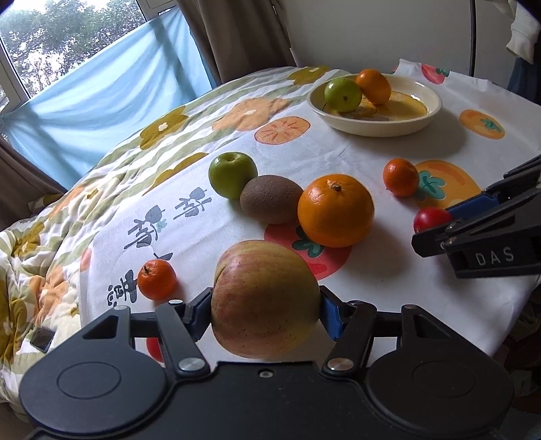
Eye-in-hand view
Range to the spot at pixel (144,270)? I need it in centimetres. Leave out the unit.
21.3

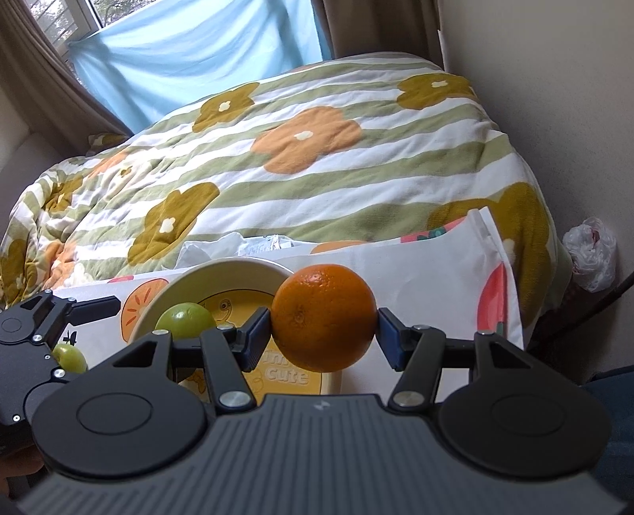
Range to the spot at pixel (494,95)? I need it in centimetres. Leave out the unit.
75.9

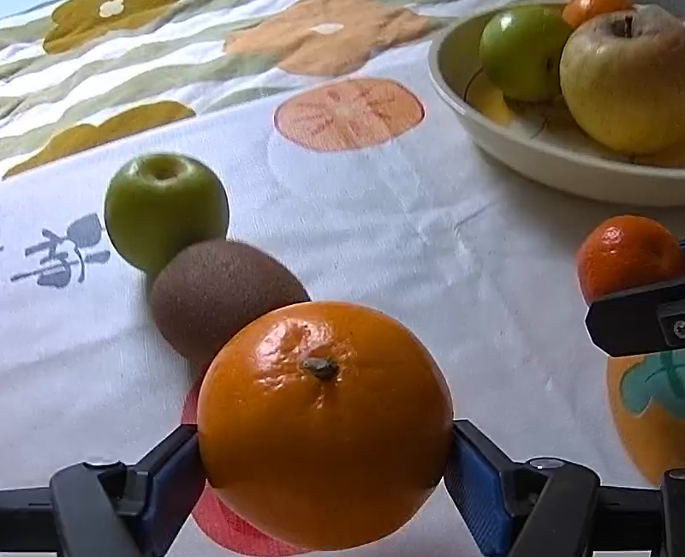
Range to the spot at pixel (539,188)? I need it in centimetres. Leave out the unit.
28.8

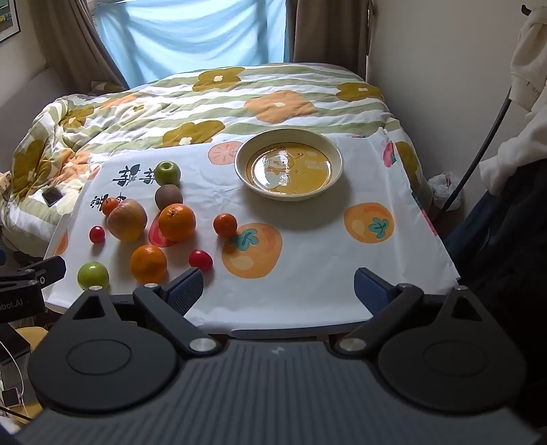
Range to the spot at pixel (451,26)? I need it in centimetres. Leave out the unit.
57.6

